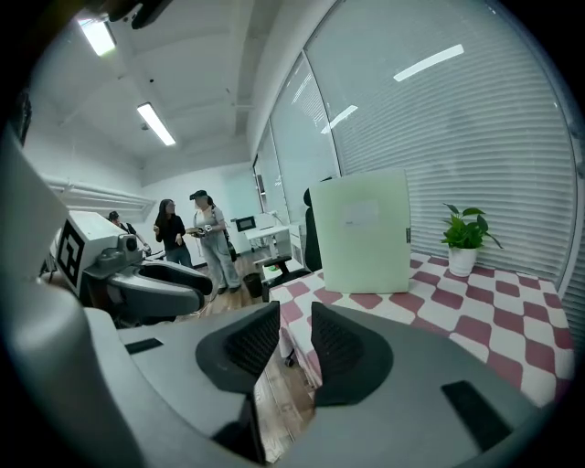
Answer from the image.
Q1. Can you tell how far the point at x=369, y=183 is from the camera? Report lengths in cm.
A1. 29 cm.

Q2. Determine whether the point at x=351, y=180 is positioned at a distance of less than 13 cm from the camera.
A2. No.

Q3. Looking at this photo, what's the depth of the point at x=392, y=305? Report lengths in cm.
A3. 28 cm.

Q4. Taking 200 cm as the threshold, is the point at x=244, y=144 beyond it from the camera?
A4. Yes.

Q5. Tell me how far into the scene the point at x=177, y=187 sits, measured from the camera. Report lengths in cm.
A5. 287 cm.

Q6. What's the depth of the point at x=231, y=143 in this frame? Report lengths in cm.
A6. 319 cm.

